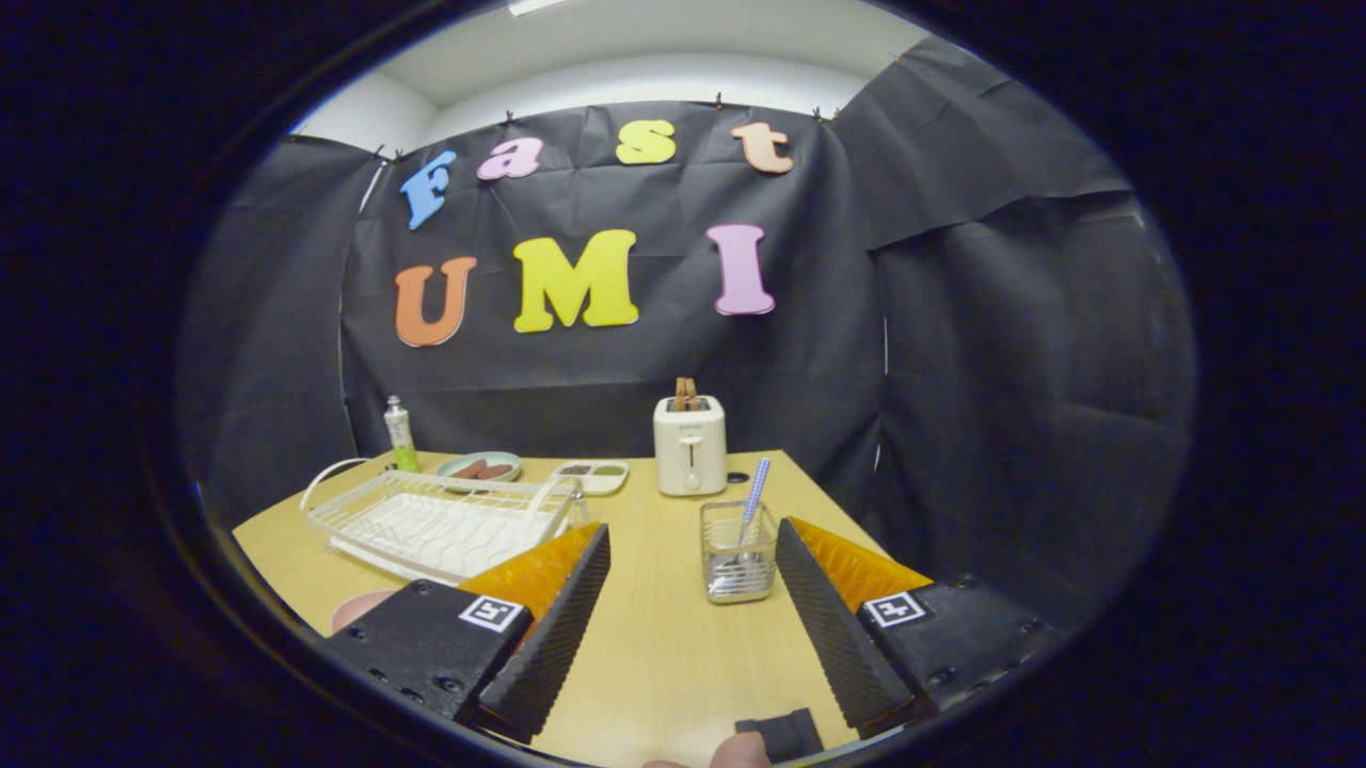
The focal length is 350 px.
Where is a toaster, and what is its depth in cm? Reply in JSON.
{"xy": [689, 430], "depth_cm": 56.4}
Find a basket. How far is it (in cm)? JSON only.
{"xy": [429, 526], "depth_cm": 36.8}
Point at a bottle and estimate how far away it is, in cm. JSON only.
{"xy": [410, 460], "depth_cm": 57.8}
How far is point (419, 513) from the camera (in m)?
0.401
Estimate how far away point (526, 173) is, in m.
0.760
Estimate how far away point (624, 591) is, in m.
0.320
